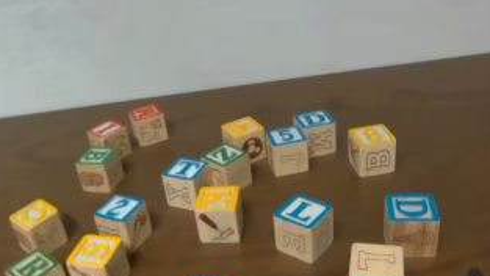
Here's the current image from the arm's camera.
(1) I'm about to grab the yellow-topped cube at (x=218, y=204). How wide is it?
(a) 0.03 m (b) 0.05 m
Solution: a
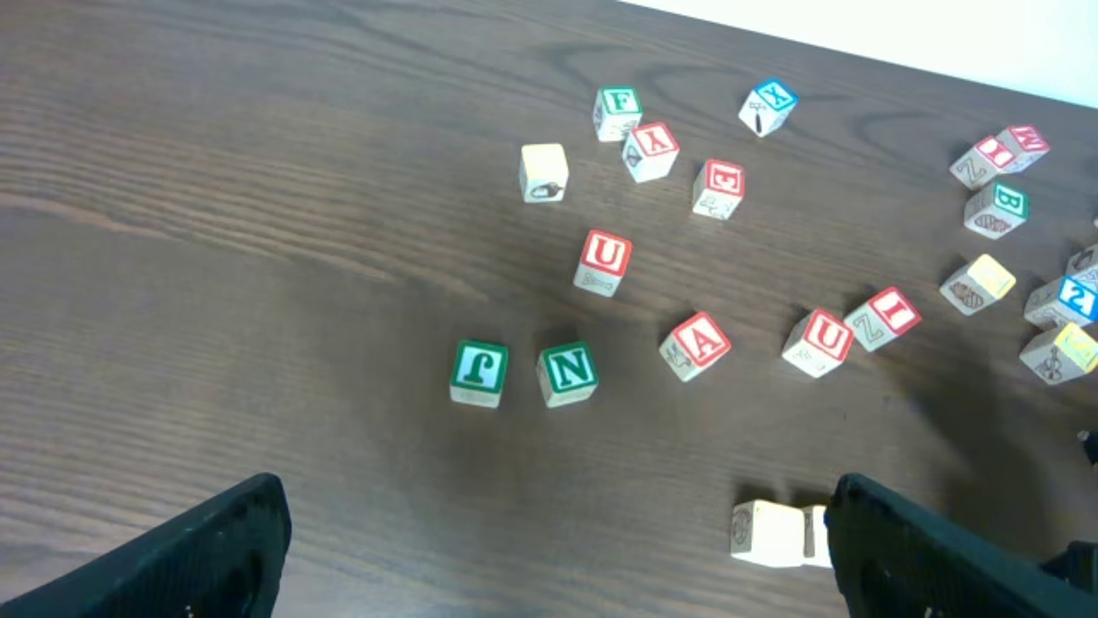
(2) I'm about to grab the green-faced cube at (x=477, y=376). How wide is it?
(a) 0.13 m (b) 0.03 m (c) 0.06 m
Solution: b
